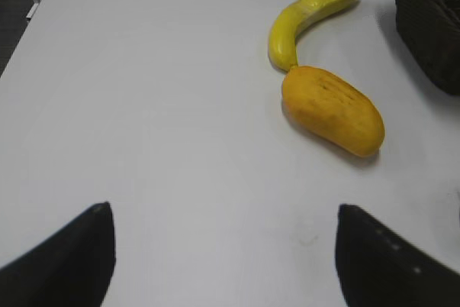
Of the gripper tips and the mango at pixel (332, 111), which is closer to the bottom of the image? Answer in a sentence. The gripper tips are closer to the bottom edge than the mango at pixel (332, 111).
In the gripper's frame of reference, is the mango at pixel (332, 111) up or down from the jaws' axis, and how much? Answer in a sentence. In the gripper's own frame, the vertical correction needed to align with the mango at pixel (332, 111) is 3.3 centimeters down.
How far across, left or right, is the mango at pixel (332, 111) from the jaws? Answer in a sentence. Measured sideways from the fingers, the position of the mango at pixel (332, 111) is 10.4 centimeters right.
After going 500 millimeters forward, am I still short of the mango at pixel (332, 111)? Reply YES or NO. NO
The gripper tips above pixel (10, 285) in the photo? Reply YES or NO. YES.
